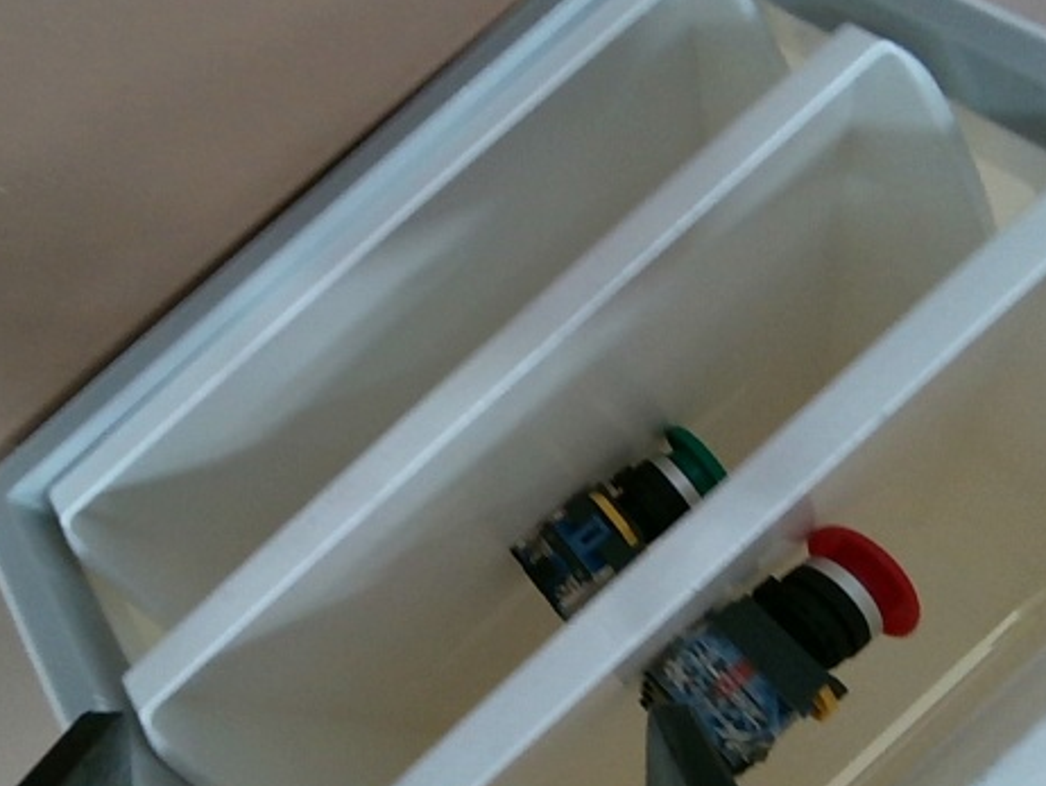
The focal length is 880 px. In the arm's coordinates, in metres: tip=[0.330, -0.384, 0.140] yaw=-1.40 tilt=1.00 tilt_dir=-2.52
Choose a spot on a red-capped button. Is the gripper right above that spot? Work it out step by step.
Red-capped button: at (843, 576)
Spot straight below the gripper: (97, 266)
Gap right in the image: about 0.133 m
Gap up in the image: about -0.066 m
Image right, in the arm's axes = (cos(yaw), sin(yaw)) = (cos(-1.40), sin(-1.40)) = (0.170, -0.985)
Image up, in the arm's axes = (-sin(yaw), cos(yaw)) = (0.985, 0.170)
Move = gap right * image right + gap up * image up = 0.133 * (0.170, -0.985) + (-0.066) * (0.985, 0.170) = (-0.042, -0.142) m
New position = tip + move = (0.330, -0.384) + (-0.042, -0.142) = (0.288, -0.526) m
Length of the move = sqrt((-0.042)^2 + (-0.142)^2) = 0.148 m
Lined up (within 0.02 m)? 0.148 >= 0.02, so no
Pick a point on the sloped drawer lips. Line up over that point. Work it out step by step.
Sloped drawer lips: at (494, 721)
Spot straight below the gripper: (97, 266)
Gap right in the image: about 0.018 m
Gap up in the image: about -0.017 m
Image right, in the arm's axes = (cos(yaw), sin(yaw)) = (cos(-1.40), sin(-1.40)) = (0.170, -0.985)
Image up, in the arm's axes = (-sin(yaw), cos(yaw)) = (0.985, 0.170)
Move = gap right * image right + gap up * image up = 0.018 * (0.170, -0.985) + (-0.017) * (0.985, 0.170) = (-0.014, -0.021) m
New position = tip + move = (0.330, -0.384) + (-0.014, -0.021) = (0.316, -0.405) m
Length of the move = sqrt((-0.014)^2 + (-0.021)^2) = 0.025 m
Lined up to begin with (within 0.02 m)? 0.025 >= 0.02, so no
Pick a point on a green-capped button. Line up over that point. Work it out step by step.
Green-capped button: at (623, 513)
Spot straight below the gripper: (97, 266)
Gap right in the image: about 0.104 m
Gap up in the image: about -0.082 m
Image right, in the arm's axes = (cos(yaw), sin(yaw)) = (cos(-1.40), sin(-1.40)) = (0.170, -0.985)
Image up, in the arm's axes = (-sin(yaw), cos(yaw)) = (0.985, 0.170)
Move = gap right * image right + gap up * image up = 0.104 * (0.170, -0.985) + (-0.082) * (0.985, 0.170) = (-0.063, -0.116) m
New position = tip + move = (0.330, -0.384) + (-0.063, -0.116) = (0.267, -0.500) m
Length of the move = sqrt((-0.063)^2 + (-0.116)^2) = 0.132 m
Lined up to begin with (within 0.02 m)? 0.132 >= 0.02, so no
